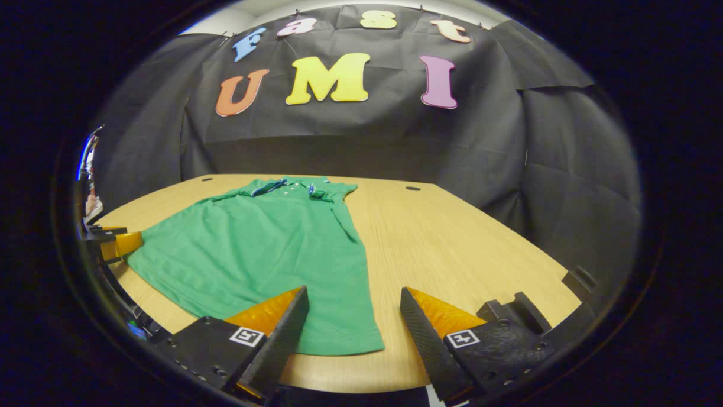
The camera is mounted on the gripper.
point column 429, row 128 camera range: 666 mm.
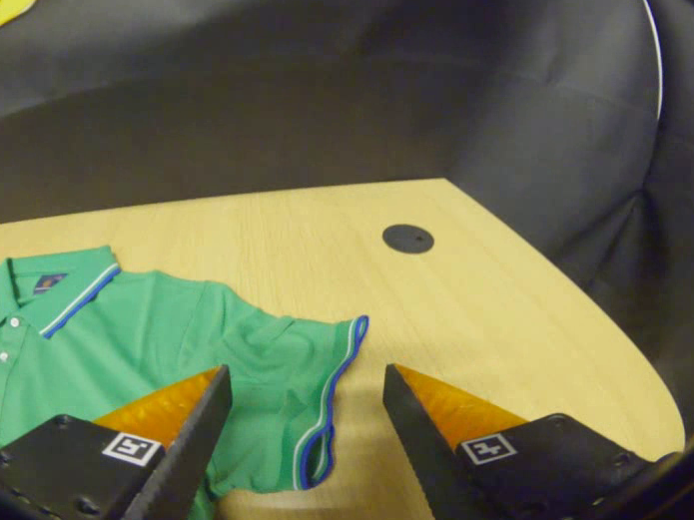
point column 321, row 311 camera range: 245 mm.
